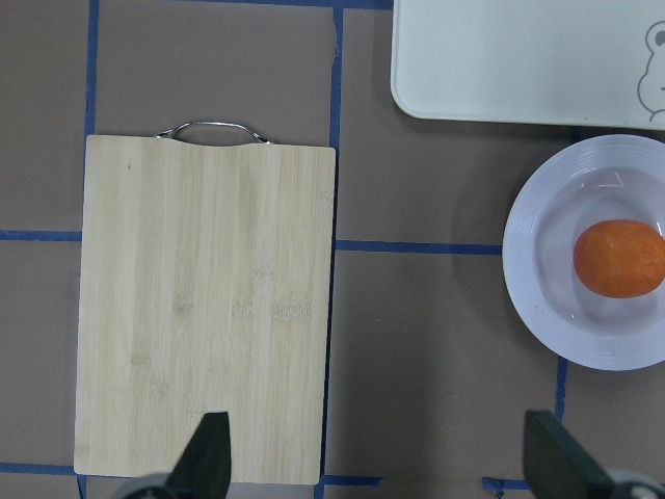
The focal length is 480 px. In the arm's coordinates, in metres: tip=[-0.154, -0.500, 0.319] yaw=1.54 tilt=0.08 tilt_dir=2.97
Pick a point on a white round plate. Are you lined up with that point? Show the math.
White round plate: at (606, 177)
Going straight down, the gripper lands at: (344, 300)
Gap right in the image: about 0.251 m
Gap up in the image: about 0.118 m
Image right, in the arm's axes = (cos(yaw), sin(yaw)) = (cos(1.54), sin(1.54)) = (0.031, 1.000)
Image up, in the arm's axes = (-sin(yaw), cos(yaw)) = (-1.000, 0.031)
Move = gap right * image right + gap up * image up = 0.251 * (0.031, 1.000) + 0.118 * (-1.000, 0.031) = (-0.110, 0.255) m
Goal = tip + move = (-0.154, -0.500) + (-0.110, 0.255) = (-0.264, -0.245) m
Distance to move = sqrt((-0.110)^2 + 0.255^2) = 0.278 m
Lined up (within 0.02 m)? 0.278 >= 0.02, so no
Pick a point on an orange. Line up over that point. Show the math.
Orange: at (617, 254)
Going straight down, the gripper lands at: (344, 300)
Gap right in the image: about 0.236 m
Gap up in the image: about 0.045 m
Image right, in the arm's axes = (cos(yaw), sin(yaw)) = (cos(1.54), sin(1.54)) = (0.031, 1.000)
Image up, in the arm's axes = (-sin(yaw), cos(yaw)) = (-1.000, 0.031)
Move = gap right * image right + gap up * image up = 0.236 * (0.031, 1.000) + 0.045 * (-1.000, 0.031) = (-0.038, 0.237) m
Goal = tip + move = (-0.154, -0.500) + (-0.038, 0.237) = (-0.192, -0.263) m
Distance to move = sqrt((-0.038)^2 + 0.237^2) = 0.240 m
Already lined up (within 0.02 m)? 0.240 >= 0.02, so no
